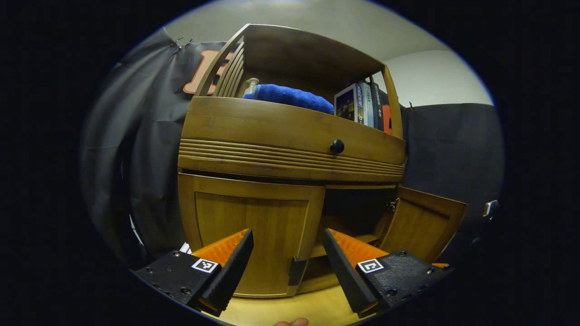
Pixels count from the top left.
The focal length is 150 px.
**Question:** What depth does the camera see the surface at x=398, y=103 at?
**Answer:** 33.3 cm.

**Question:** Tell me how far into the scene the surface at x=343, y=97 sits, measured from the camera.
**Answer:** 50.1 cm.

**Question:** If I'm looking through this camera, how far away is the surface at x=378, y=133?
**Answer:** 27.4 cm.

